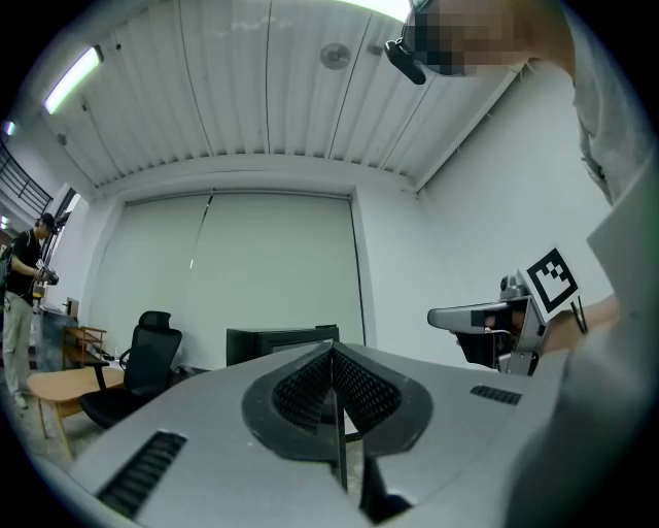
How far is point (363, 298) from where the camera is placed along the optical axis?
4.822 feet

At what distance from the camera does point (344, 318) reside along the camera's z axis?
55.89 inches

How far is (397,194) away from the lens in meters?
1.881

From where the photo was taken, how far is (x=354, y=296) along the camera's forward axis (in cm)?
150.9

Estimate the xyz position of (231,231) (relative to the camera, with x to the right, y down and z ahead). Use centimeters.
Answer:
(-104.6, -33.9, 146.9)

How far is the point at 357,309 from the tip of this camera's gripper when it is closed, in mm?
1444

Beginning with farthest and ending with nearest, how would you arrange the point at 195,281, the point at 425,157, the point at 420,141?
1. the point at 425,157
2. the point at 420,141
3. the point at 195,281

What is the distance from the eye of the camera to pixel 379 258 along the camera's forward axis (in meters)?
1.466

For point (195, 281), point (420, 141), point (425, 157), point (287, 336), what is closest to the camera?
point (287, 336)

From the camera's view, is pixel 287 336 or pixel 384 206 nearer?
pixel 287 336

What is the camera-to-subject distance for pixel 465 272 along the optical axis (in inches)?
53.40

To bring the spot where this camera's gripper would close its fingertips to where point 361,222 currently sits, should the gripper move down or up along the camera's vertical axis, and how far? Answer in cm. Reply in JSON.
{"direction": "up", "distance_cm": 49.3}

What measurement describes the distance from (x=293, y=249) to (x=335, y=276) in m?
0.502

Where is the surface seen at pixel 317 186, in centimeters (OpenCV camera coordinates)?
(-14.7, -93.2, 175.3)

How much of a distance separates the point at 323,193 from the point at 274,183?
24.05 inches

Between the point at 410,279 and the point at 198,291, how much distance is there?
2.079 meters

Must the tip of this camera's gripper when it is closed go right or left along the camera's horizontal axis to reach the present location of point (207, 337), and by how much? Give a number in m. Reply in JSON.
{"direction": "left", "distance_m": 1.102}

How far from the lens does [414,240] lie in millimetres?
1649

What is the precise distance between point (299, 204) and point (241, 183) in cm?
75.0

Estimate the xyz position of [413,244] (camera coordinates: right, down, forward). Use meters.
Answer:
(0.942, -0.209, 1.623)

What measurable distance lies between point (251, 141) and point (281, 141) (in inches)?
13.77

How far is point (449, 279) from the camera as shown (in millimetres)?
1553

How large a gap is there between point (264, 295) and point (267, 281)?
138 mm

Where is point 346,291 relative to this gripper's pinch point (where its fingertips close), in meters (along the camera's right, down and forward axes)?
(0.156, 0.222, 1.401)

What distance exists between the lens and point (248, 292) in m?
1.317

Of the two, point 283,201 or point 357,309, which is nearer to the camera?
point 357,309

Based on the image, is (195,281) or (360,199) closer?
(195,281)
